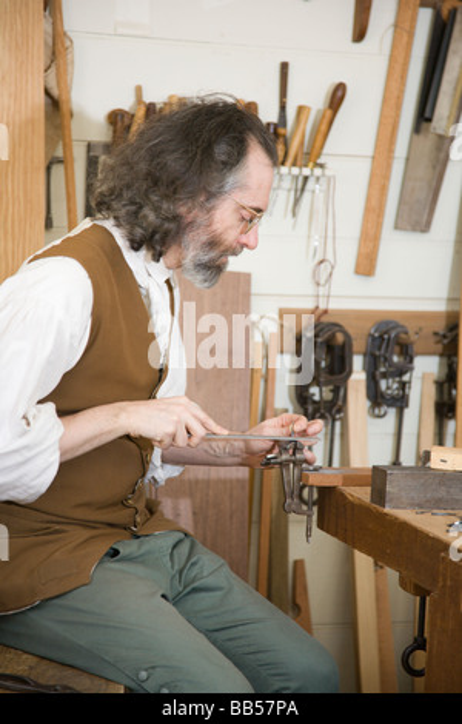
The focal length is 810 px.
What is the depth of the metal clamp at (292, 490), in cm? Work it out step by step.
Edge pixels: (275, 439), (312, 524)
Physical span parallel to the image plane ≈ 24.3 cm
Span in the image = sqrt((312 - 275)^2 + (524 - 439)^2) = 93 px
Distance = focal length * physical span / span in the image = 810 * 24.3 / 93 = 211.6 cm
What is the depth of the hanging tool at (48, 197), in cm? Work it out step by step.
Edge pixels: (56, 155), (45, 229)
Physical span parallel to the image plane ≈ 28.7 cm
Span in the image = sqrt((56 - 45)^2 + (229 - 155)^2) = 75 px
Distance = focal length * physical span / span in the image = 810 * 28.7 / 75 = 310.0 cm
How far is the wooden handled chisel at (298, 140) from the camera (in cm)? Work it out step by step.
Edge pixels: (305, 105), (289, 167)
Physical span parallel to the image plane ≈ 24.4 cm
Span in the image = sqrt((305 - 289)^2 + (167 - 105)^2) = 64 px
Distance = focal length * physical span / span in the image = 810 * 24.4 / 64 = 308.8 cm
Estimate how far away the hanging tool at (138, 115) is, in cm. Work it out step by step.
Edge pixels: (137, 85), (130, 139)
Physical span parallel to the image plane ≈ 20.0 cm
Span in the image = sqrt((137 - 130)^2 + (139 - 85)^2) = 54 px
Distance = focal length * physical span / span in the image = 810 * 20.0 / 54 = 300.0 cm
